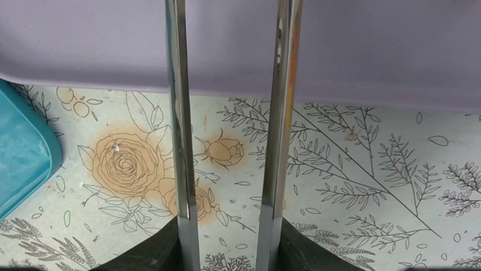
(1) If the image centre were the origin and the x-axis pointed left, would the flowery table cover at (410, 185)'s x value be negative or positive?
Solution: negative
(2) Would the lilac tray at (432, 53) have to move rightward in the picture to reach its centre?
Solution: no
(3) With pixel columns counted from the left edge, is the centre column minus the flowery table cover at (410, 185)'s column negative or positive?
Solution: negative
